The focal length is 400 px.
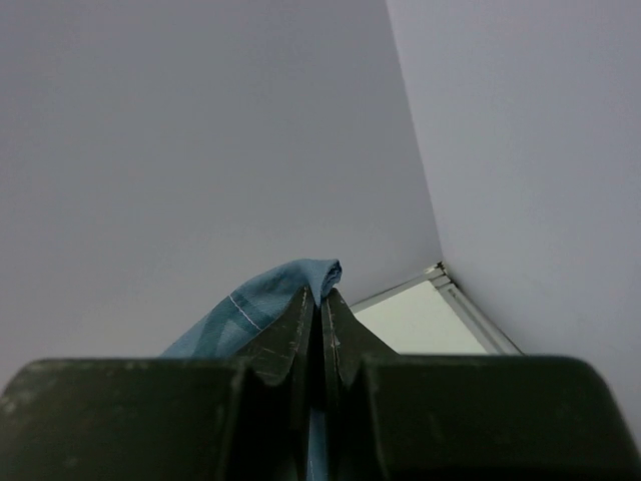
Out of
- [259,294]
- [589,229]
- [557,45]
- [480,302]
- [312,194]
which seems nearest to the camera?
[259,294]

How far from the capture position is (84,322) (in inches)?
28.95

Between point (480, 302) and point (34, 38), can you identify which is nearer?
point (34, 38)

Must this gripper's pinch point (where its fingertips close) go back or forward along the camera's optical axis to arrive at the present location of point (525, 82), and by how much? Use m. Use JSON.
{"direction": "forward", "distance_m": 0.246}

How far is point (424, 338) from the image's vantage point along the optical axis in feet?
2.416

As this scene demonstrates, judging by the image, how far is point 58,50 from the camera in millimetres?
513

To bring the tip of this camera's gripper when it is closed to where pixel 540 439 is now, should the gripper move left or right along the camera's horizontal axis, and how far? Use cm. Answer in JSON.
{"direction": "right", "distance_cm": 1.7}

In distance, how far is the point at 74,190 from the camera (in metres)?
0.608

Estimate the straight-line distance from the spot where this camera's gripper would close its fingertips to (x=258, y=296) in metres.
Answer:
0.023

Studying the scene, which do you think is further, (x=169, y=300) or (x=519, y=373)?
(x=169, y=300)

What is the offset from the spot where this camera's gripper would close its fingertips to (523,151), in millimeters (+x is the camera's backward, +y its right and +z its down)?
(-297, 235, -120)

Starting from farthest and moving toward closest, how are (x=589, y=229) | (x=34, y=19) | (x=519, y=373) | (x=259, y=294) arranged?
(x=34, y=19)
(x=589, y=229)
(x=259, y=294)
(x=519, y=373)

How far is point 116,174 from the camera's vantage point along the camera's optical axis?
0.612 m

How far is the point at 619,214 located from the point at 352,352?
0.385 m

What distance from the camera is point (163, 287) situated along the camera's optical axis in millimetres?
740

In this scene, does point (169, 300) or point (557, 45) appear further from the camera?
point (169, 300)

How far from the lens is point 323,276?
136 mm

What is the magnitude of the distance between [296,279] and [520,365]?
114 mm

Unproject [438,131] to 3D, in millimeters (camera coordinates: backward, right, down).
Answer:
(-627, 193, -171)

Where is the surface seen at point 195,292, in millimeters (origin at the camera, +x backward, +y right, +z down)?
(-764, -235, 103)

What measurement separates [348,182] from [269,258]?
0.208 metres

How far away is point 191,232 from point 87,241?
6.63 inches

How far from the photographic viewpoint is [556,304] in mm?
521

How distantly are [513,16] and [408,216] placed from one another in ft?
1.502

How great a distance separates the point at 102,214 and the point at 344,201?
16.31 inches

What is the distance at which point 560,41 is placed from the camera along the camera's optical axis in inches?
13.17

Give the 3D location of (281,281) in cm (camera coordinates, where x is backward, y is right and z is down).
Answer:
(-14.9, -1.3, 1.6)
